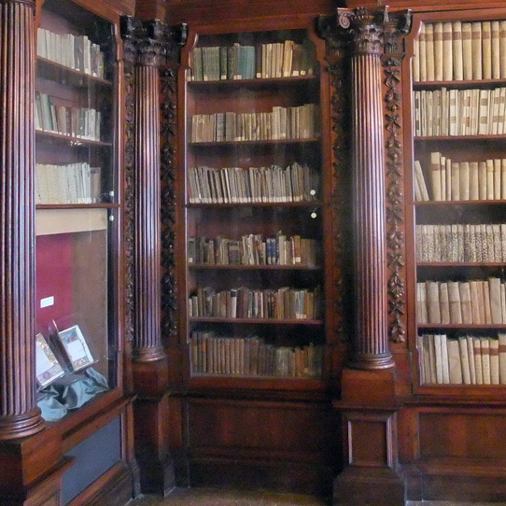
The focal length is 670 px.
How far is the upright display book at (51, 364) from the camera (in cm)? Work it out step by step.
Edges: (36, 333), (62, 377)
True size ~ 22.5 cm
Size in the image = sqrt((62 - 36)**2 + (377 - 333)**2) = 51 px
Depth = focal length * true size / size in the image = 670 * 22.5 / 51 = 295.6 cm
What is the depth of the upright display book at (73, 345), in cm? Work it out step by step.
Edges: (66, 328), (85, 369)
True size ~ 21.7 cm
Size in the image = sqrt((85 - 66)**2 + (369 - 328)**2) = 45 px
Depth = focal length * true size / size in the image = 670 * 21.7 / 45 = 323.1 cm
